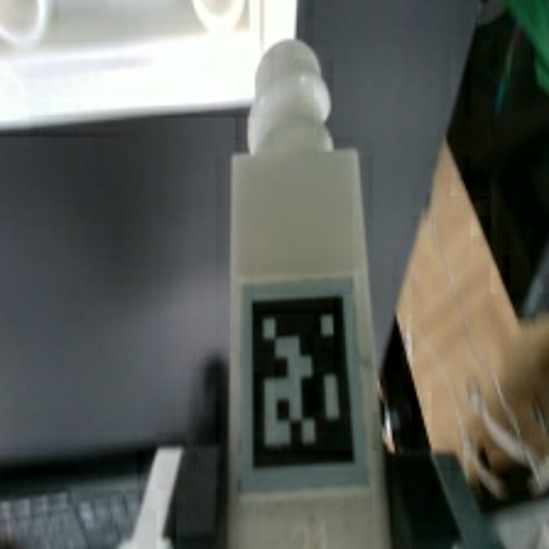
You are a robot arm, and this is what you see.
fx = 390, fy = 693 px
[request] What's the distance from my viewpoint to the surface at column 378, row 231? A rough figure will do. Spell it out.
[reply] three hundred eighty-three millimetres
[request] Distance of the surface at column 42, row 432 relative to the surface at column 425, row 96? A rough figure will do. Spell it out.
[reply] four hundred forty-five millimetres
[request] The surface at column 425, row 96: more than 630 millimetres from the lens or not? Write 1 for yes and 0 for no.
[reply] 0
[request] Estimate the real-world distance between the surface at column 344, row 136 and the surface at column 224, row 52. A rough figure will do. Spell it out.
[reply] one hundred nineteen millimetres
